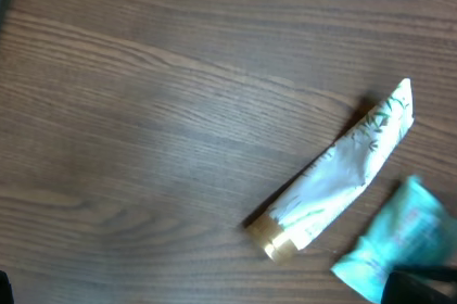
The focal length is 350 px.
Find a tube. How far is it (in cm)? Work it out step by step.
Pixel: (338, 176)
Endpoints: (264, 250), (411, 102)
Apparent size = √((411 − 264)² + (250 − 102)²) = 209 px
Actual size ≈ 19.6 cm
Distance from the camera = focal length × actual size ÷ apparent size = 350 × 19.6 ÷ 209 = 32.8 cm
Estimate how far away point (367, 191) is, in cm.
37.4
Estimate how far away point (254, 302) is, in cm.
36.8
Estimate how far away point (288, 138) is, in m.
0.364
